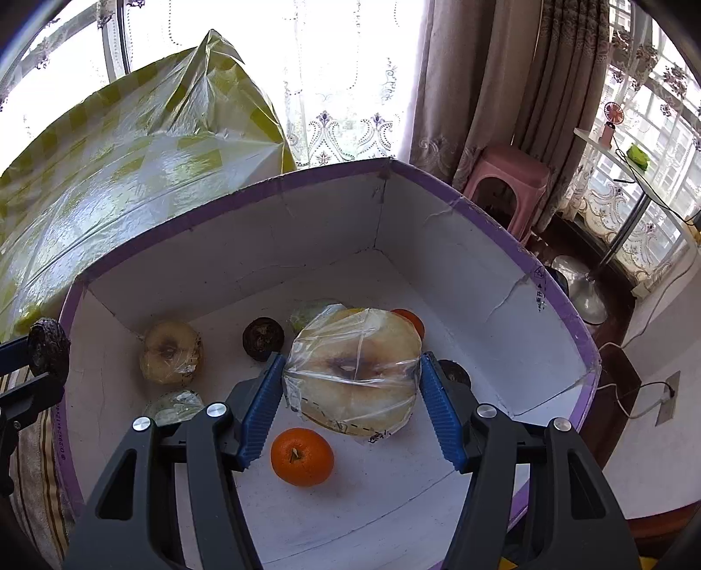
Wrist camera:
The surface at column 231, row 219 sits 7.6in from the camera.
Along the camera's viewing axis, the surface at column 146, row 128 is 13.1in out.
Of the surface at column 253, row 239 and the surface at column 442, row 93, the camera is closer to the surface at column 253, row 239.
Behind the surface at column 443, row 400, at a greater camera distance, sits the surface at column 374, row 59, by 22.7in.
